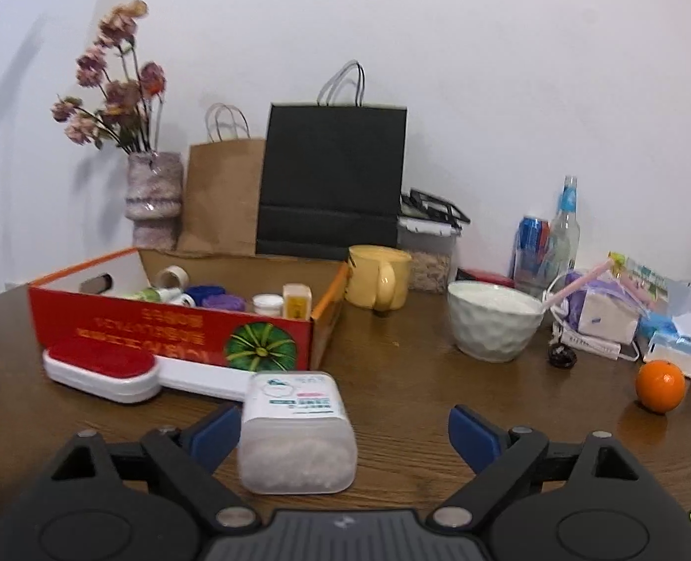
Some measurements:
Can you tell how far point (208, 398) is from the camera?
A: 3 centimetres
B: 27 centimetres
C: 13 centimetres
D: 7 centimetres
B
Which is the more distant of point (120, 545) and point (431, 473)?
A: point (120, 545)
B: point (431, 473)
B
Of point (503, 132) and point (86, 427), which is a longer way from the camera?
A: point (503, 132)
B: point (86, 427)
A
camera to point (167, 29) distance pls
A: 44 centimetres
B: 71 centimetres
B
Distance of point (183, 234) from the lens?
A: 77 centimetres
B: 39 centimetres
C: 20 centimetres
A
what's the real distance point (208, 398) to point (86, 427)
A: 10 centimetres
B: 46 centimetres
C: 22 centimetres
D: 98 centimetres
A
